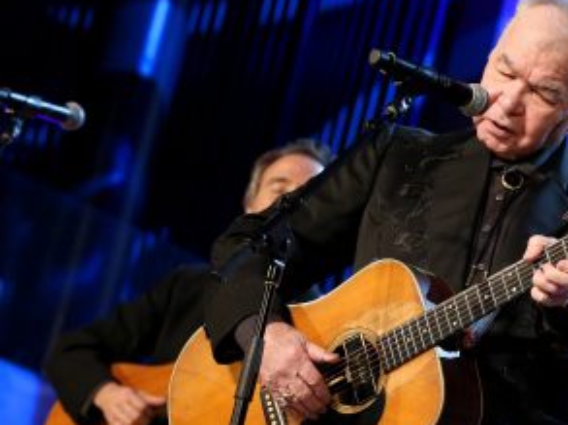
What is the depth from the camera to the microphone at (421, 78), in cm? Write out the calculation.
Edges: (370, 52), (488, 107)
Actual span across the line of sight ≈ 26.2 cm
Span in the image = sqrt((488 - 370)^2 + (107 - 52)^2) = 130 px
Focal length ≈ 2220 px
Distance = focal length * actual span / span in the image = 2220 * 26.2 / 130 = 447.4 cm
